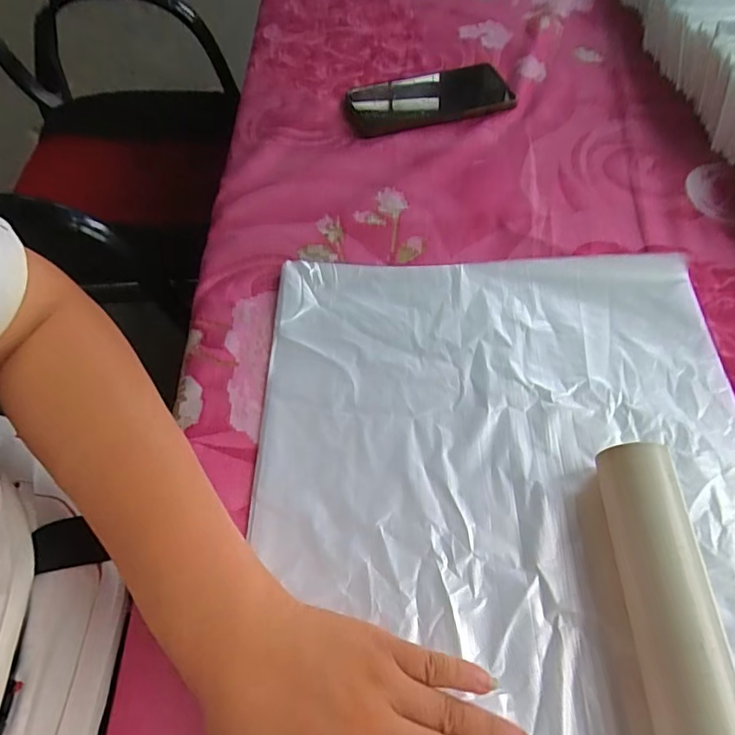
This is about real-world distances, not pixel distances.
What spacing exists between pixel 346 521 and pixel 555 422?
14.8 centimetres

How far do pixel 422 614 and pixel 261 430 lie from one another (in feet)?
0.489

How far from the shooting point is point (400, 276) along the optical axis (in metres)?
0.390

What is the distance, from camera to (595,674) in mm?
252

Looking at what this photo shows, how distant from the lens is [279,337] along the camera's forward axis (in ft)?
1.203

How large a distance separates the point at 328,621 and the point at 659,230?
1.283 feet

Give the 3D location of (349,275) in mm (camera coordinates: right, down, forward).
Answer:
(-14, -73, 392)

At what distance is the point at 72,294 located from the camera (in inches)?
10.88

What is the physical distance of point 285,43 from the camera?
0.585 meters

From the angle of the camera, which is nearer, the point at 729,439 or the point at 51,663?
the point at 51,663

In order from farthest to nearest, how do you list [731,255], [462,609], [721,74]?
[721,74]
[731,255]
[462,609]

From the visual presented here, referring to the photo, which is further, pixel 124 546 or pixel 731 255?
pixel 731 255

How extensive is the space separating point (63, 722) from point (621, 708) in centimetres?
27.5

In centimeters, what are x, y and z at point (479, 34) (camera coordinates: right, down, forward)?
(12.7, -37.7, 56.5)

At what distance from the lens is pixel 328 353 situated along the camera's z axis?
356mm

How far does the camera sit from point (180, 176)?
0.824m

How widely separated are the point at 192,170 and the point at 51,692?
2.561 ft

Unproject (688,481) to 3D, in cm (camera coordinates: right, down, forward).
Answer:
(19.1, 6.8, 29.7)

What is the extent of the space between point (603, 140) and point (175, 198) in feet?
2.082

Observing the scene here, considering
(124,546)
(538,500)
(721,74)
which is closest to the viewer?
(124,546)

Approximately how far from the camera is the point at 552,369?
0.341 meters

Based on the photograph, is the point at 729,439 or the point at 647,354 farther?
the point at 647,354

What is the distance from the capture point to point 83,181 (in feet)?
2.679
